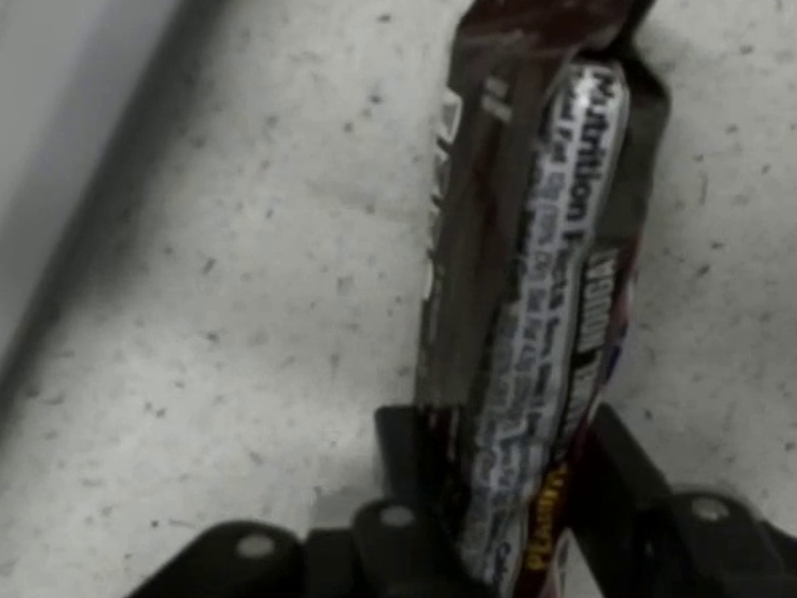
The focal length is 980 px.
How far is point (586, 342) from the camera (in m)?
0.134
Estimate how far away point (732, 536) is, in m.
0.117
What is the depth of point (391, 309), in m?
0.166
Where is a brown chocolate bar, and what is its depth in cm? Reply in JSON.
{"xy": [557, 99], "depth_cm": 11.4}
